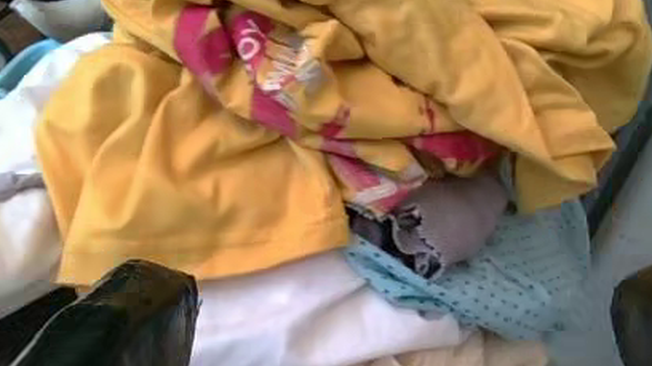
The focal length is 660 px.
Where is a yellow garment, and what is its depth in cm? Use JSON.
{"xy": [298, 15], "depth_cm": 26.2}
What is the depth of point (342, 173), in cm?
28.0
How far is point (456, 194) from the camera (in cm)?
30.2
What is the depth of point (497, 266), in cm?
31.7
